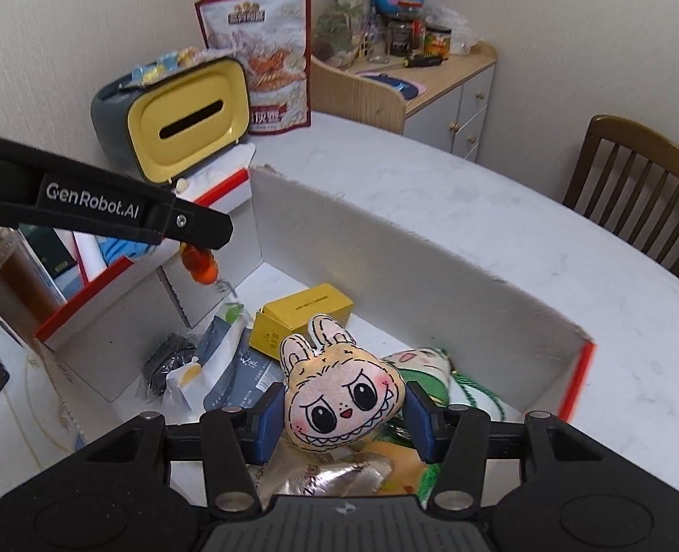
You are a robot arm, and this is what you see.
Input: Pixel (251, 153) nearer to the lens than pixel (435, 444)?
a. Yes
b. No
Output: b
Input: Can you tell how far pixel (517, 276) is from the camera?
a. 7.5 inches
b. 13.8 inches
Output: b
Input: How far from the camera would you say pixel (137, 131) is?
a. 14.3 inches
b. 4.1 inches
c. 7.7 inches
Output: a
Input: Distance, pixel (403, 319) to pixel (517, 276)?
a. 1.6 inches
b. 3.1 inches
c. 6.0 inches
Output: c
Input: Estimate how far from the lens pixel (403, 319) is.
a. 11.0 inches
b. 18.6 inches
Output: a
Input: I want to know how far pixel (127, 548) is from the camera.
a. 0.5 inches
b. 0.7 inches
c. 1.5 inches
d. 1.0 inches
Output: c
